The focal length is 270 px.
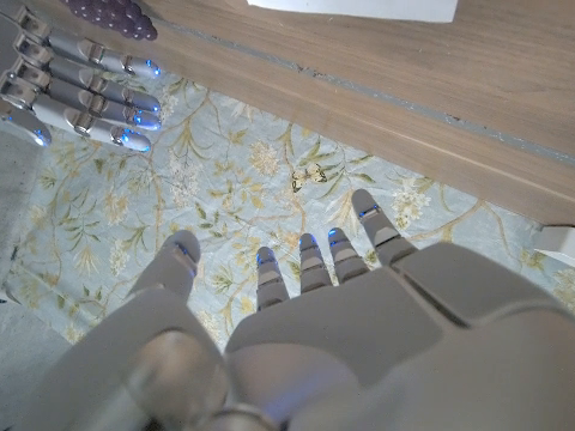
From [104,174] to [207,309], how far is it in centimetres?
48.4

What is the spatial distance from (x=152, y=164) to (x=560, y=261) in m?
0.932

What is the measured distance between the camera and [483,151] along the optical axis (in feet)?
1.064

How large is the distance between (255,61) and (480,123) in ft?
1.002

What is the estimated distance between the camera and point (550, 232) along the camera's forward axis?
44.2cm

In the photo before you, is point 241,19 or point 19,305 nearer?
point 241,19

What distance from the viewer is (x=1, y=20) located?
228 mm

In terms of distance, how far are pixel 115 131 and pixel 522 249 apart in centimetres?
65.6

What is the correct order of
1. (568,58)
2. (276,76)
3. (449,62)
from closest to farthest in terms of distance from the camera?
1. (568,58)
2. (449,62)
3. (276,76)

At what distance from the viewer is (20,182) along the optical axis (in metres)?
0.904

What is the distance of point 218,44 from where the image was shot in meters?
0.409

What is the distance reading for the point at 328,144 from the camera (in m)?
0.604

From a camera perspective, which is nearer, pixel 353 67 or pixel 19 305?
pixel 353 67

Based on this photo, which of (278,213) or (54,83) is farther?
(278,213)

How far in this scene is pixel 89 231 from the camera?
0.817 meters

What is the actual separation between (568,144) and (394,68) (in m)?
0.167

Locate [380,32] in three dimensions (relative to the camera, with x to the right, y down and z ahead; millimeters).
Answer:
(77, -139, 223)

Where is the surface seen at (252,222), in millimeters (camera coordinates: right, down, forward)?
(-85, 16, 659)

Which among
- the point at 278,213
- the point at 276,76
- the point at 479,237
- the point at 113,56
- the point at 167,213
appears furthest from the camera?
the point at 167,213

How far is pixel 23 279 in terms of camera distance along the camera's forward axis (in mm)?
904

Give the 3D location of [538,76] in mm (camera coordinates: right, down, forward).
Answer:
(176, -90, 186)

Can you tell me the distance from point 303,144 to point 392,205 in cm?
23.3

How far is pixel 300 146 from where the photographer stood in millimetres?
624
